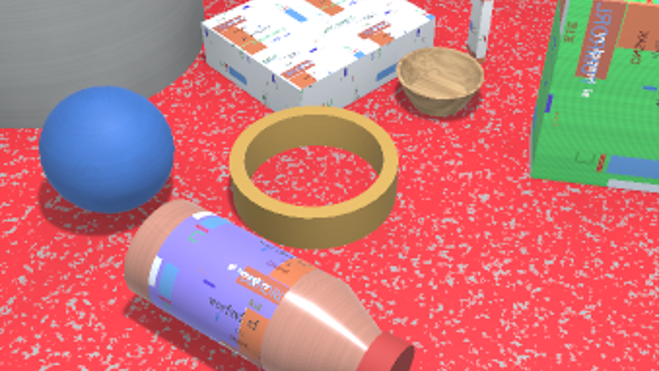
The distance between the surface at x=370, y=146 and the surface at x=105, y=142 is 15 centimeters.
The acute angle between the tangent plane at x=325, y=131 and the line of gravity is 0°.
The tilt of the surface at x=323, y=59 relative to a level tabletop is 0°.
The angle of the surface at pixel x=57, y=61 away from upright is 2°.
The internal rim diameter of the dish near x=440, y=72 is 5 centimeters.
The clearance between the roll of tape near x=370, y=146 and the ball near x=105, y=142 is 3 centimeters.
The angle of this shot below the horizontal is 44°.
